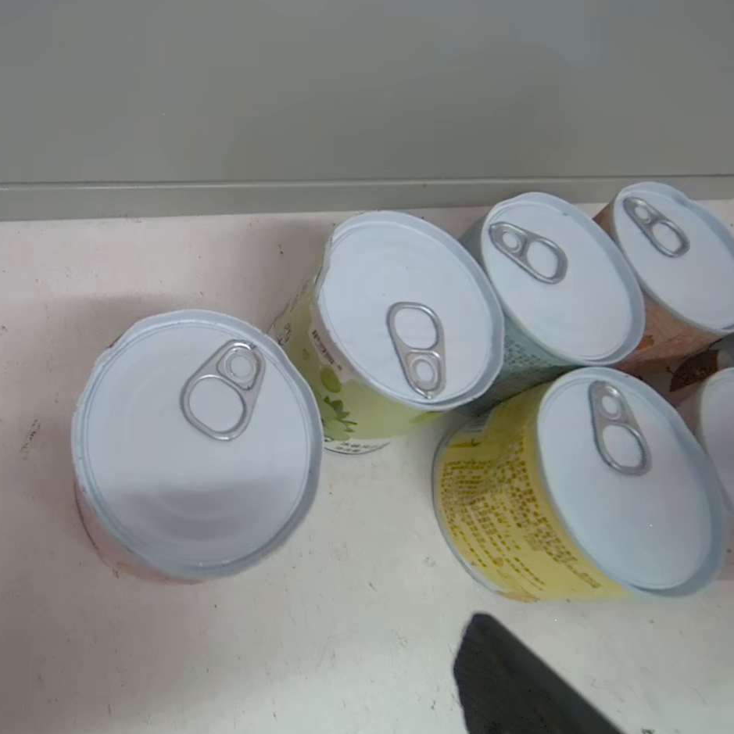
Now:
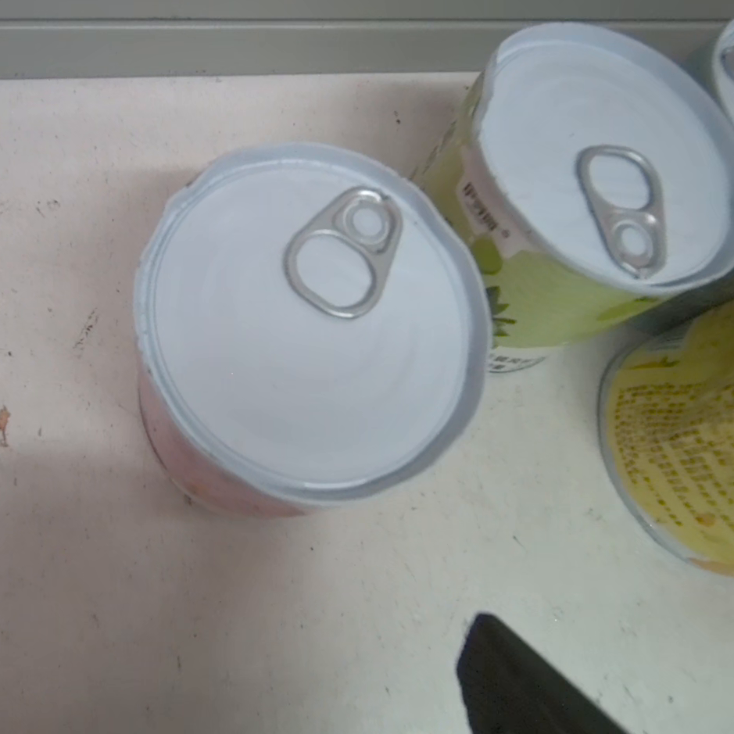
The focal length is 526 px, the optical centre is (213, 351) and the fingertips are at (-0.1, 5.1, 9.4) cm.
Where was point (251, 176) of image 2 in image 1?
[158, 334]
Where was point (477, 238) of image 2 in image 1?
[323, 367]
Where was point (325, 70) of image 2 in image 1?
[224, 212]
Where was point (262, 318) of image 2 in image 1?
[165, 443]
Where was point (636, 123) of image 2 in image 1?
[428, 284]
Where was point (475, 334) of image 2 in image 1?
[315, 445]
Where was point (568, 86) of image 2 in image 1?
[383, 257]
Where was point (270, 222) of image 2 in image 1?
[171, 369]
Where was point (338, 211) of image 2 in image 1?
[220, 359]
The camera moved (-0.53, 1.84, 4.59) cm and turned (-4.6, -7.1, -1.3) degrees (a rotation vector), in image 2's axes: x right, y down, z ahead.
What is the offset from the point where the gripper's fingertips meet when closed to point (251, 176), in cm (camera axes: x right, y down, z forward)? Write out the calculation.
Same point in image 1: (158, 334)
Lens distortion: small, but non-square pixels can throw off triangulation
Depth ≈ 11.7 cm
Right of the camera ≈ 0.8 cm
Down from the camera ≈ -3.7 cm
From the fingertips = (right, down, depth) − fingertips = (0.8, -3.7, 11.7) − (-0.1, 5.1, 9.4) = (0.9, -8.8, 2.3) cm
Would the fingertips close on that exact spot? no
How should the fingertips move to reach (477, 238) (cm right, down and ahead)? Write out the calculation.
Same point in image 1: (323, 367)
Lens distortion: small, but non-square pixels can throw off triangulation
Depth ≈ 13.5 cm
Right of the camera ≈ 6.8 cm
Down from the camera ≈ -2.7 cm
From the fingertips = (right, down, depth) − fingertips = (6.8, -2.7, 13.5) − (-0.1, 5.1, 9.4) = (6.9, -7.8, 4.1) cm
Would the fingertips close on that exact spot? no
